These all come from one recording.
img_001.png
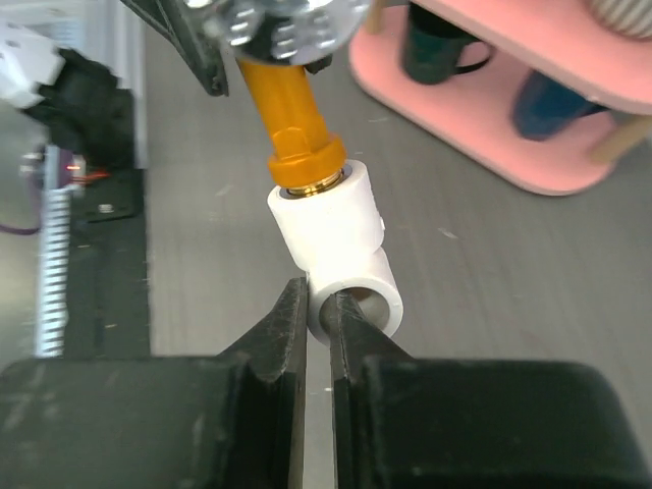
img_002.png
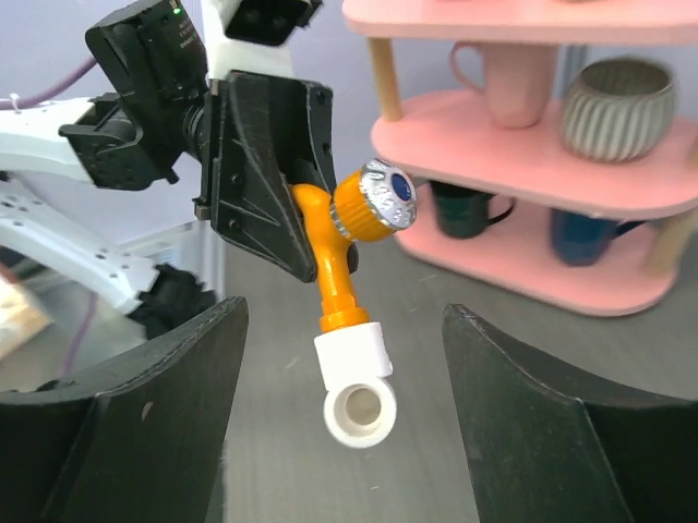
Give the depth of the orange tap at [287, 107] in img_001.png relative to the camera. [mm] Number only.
125
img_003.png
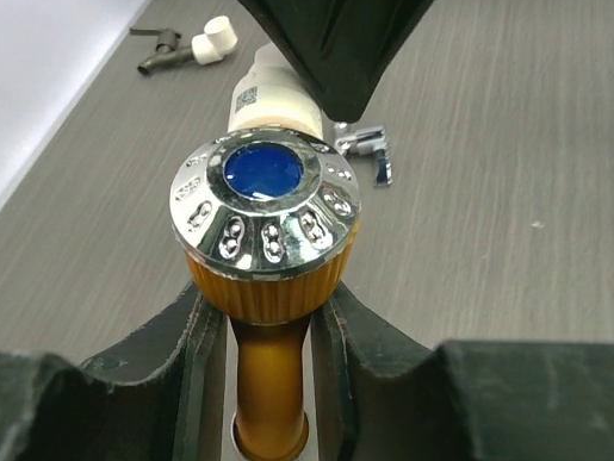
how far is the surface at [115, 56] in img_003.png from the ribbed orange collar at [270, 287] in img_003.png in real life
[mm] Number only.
711
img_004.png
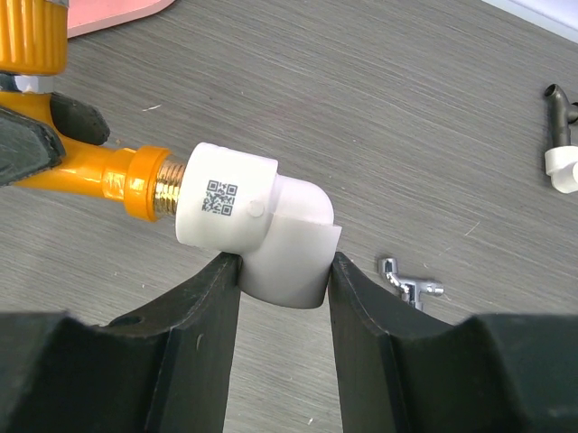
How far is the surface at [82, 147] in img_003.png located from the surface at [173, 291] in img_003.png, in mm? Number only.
274
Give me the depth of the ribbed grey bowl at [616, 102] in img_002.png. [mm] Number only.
388
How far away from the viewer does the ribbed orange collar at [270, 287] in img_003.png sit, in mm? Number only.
96
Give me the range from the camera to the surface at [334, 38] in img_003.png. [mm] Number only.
150
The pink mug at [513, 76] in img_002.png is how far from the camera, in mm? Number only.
463
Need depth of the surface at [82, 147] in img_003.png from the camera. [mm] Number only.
593
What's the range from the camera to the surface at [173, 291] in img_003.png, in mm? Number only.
452
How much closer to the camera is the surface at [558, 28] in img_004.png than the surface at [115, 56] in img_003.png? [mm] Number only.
186
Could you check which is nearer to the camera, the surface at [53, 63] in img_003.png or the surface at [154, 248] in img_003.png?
surface at [154, 248] in img_003.png
